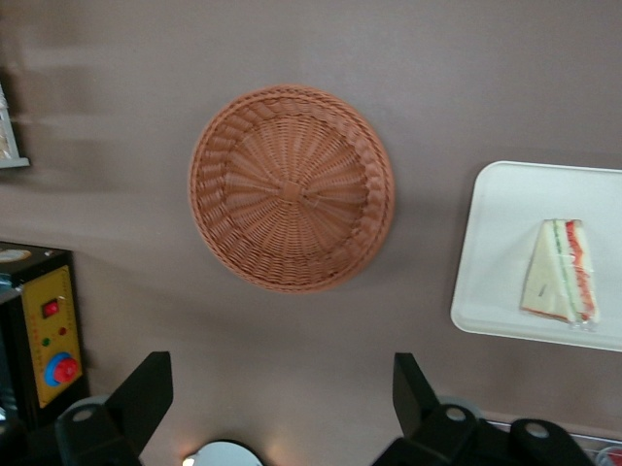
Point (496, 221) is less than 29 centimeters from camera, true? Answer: no
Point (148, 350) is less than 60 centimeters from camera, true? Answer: no
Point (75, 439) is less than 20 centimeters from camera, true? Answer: yes
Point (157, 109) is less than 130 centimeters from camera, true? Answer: yes
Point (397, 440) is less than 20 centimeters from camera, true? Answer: yes
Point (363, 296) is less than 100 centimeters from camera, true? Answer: yes
